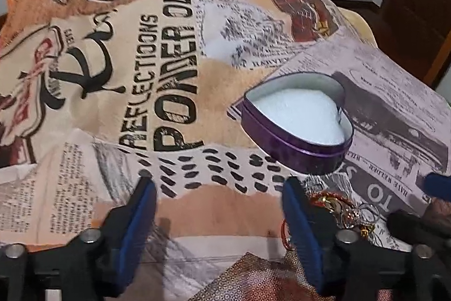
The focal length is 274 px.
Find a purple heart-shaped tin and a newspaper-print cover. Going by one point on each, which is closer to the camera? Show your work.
Purple heart-shaped tin: at (289, 148), depth ~ 20.8 cm
Newspaper-print cover: at (153, 76), depth ~ 28.1 cm
Comparison: 20.8 < 28.1
Answer: purple heart-shaped tin
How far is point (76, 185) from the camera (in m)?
0.15
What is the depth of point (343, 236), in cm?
7.6
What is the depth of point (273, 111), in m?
0.23
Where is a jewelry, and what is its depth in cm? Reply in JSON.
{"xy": [344, 206], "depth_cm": 19.0}
